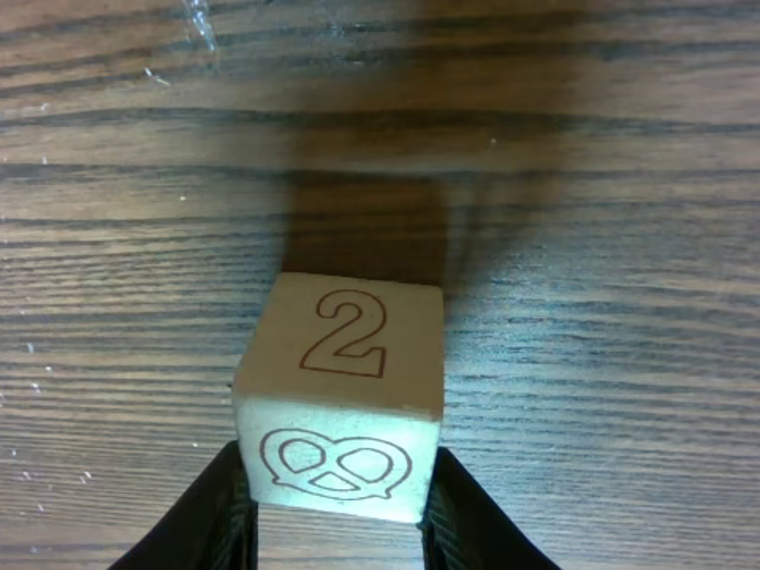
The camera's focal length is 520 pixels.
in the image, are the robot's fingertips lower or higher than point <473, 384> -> In the image, the robot's fingertips appear lower than point <473, 384>.
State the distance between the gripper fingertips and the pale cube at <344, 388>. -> Around 3.0 cm, I'd say.
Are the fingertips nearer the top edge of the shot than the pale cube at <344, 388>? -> No.
